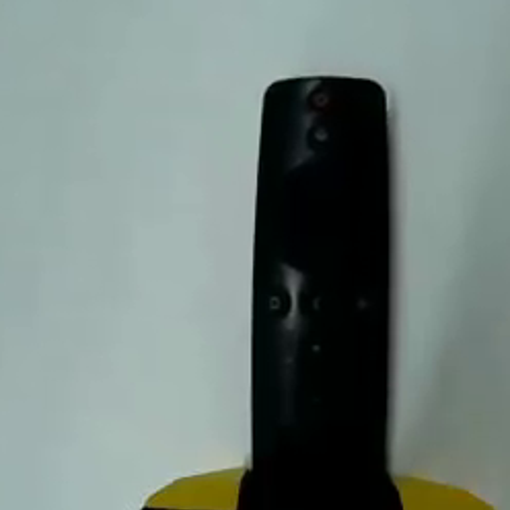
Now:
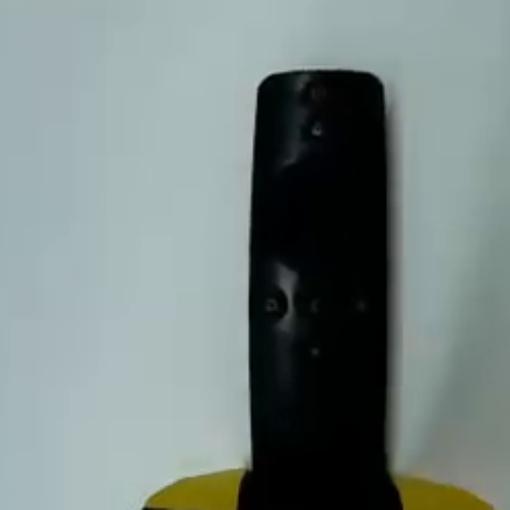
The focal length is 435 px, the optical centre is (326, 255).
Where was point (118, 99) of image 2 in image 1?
hidden
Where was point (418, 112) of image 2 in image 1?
out of view
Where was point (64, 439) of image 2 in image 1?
hidden
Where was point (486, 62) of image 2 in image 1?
out of view
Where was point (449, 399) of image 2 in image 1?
out of view
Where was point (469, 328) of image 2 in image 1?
out of view
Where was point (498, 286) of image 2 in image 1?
out of view
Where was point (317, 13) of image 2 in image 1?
out of view
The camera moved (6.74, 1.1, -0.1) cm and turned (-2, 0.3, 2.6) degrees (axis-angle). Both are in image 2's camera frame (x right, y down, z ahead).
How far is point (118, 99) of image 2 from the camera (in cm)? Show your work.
Match in image 1: hidden, so can't triangulate
Depth ≈ 13.7 cm
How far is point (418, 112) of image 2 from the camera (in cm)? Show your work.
Match in image 1: out of view, so can't triangulate
Depth ≈ 13.2 cm
